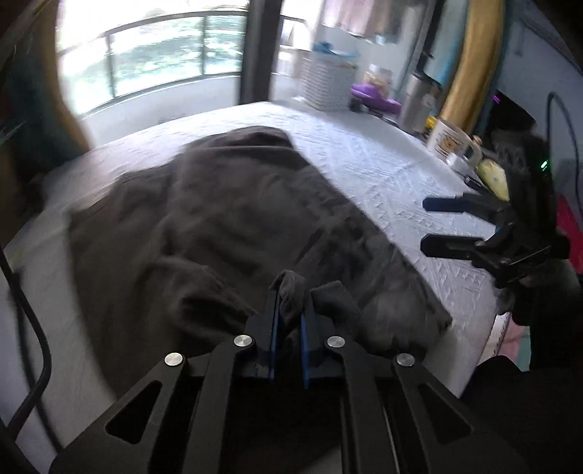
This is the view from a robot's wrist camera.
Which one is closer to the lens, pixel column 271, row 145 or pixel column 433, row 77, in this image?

I'd say pixel column 271, row 145.

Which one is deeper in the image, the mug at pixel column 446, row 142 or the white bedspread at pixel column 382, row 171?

The mug is farther.

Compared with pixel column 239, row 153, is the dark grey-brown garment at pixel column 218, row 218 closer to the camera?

yes

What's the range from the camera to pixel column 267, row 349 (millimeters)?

I'd say 74 mm.

